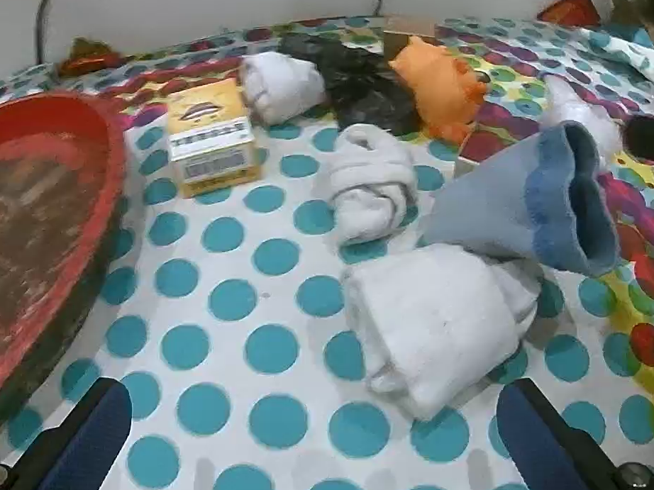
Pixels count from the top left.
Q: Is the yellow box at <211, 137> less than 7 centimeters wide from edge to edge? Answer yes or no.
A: Yes.
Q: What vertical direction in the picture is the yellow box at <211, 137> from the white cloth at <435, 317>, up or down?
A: up
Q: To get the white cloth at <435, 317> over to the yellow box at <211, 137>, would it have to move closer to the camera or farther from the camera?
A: farther
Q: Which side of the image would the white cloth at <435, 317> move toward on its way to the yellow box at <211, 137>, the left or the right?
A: left
